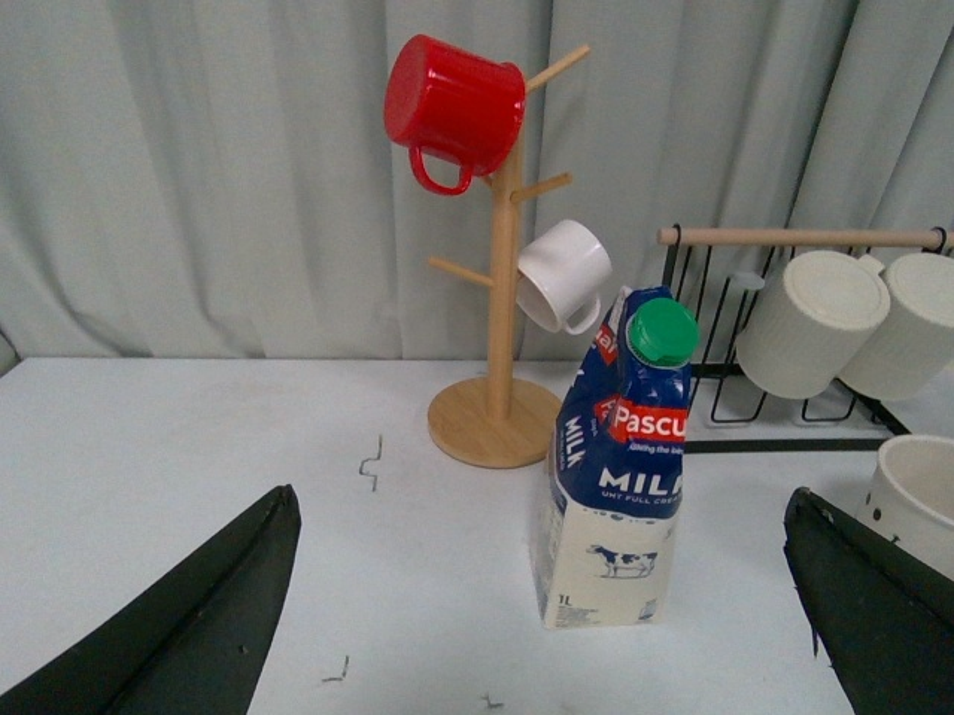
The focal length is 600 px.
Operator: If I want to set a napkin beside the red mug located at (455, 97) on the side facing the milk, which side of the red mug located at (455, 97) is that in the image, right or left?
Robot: right
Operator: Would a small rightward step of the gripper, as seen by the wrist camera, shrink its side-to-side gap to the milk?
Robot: yes
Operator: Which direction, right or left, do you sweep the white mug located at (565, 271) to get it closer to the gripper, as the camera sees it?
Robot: left
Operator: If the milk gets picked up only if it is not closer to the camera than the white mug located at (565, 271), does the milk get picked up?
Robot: no
